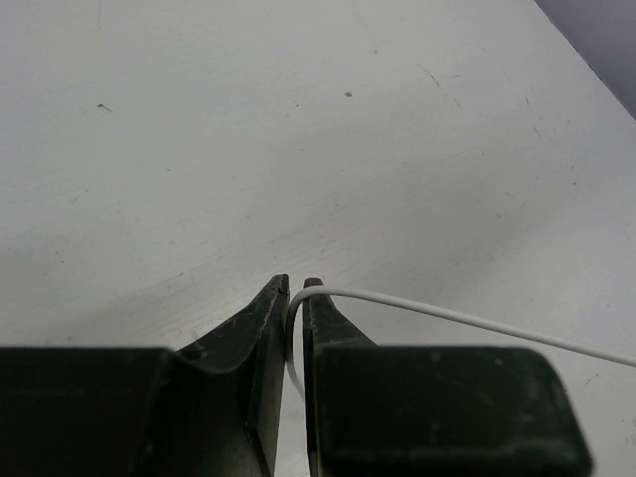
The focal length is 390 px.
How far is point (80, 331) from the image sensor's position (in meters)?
0.227

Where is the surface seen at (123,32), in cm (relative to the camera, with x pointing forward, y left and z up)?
(31.3, 15.1, 17.0)

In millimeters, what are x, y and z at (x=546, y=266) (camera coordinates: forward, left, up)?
(361, -220, -23)

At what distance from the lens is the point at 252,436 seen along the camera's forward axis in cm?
7.9

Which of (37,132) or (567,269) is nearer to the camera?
(37,132)

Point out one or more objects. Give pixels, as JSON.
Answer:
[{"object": "thin cord", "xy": [446, 312]}]

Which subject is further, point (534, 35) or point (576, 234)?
point (534, 35)

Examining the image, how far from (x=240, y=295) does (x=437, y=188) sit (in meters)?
0.206

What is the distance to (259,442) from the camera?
88mm

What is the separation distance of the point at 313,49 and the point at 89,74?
0.197 m

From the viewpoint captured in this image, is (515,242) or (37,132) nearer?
(37,132)

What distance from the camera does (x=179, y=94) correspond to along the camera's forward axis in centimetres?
30.7

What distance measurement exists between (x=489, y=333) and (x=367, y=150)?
185 mm

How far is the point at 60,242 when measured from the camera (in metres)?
0.241

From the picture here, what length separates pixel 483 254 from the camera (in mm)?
343

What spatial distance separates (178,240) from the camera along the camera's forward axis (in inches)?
10.41

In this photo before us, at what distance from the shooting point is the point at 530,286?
346mm

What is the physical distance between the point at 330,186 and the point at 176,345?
0.168m
